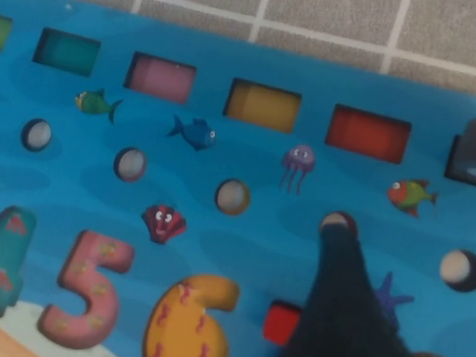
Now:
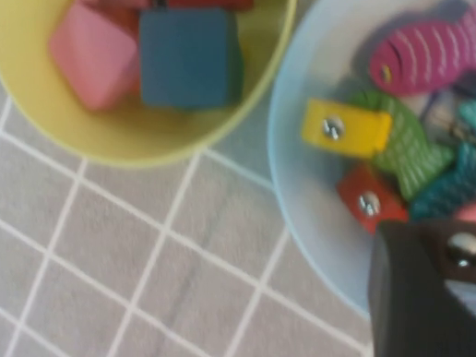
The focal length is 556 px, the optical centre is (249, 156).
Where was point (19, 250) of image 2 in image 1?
out of view
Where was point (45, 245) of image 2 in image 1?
out of view
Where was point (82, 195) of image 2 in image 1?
out of view
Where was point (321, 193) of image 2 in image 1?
out of view
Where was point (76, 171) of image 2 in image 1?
out of view
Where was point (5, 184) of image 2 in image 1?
out of view
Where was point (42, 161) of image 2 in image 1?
out of view
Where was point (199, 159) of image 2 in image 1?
out of view
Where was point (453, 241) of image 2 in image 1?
moved
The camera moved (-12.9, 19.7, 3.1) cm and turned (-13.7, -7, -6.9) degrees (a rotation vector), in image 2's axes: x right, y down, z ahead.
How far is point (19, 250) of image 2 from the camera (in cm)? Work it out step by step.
In image 1: out of view, so can't triangulate
Depth ≈ 27.4 cm
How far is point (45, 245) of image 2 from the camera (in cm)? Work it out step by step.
In image 1: out of view, so can't triangulate
Depth ≈ 26.9 cm
